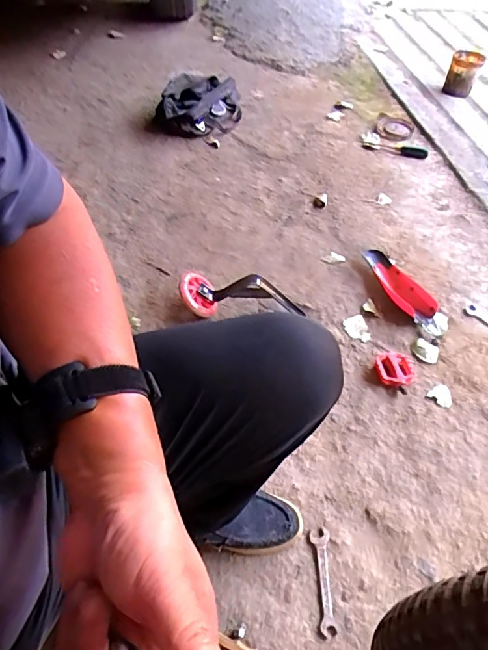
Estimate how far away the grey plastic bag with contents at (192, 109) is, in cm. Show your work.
Opposite edges: (155, 110), (241, 110)
True size across the line of sight ≈ 31.0 cm
Size in pixels = 241 − 155 = 86 px
Focal length ≈ 460 px
Depth = focal length × true size ÷ size in pixels = 460 × 31.0 ÷ 86 = 165.8 cm
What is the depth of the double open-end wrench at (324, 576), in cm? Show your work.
Opposite edges: (317, 529), (330, 638)
True size across the line of sight ≈ 17.3 cm
Size in pixels = √((330 − 317)² + (638 − 529)²) = 110 px
Depth = focal length × true size ÷ size in pixels = 460 × 17.3 ÷ 110 = 72.3 cm
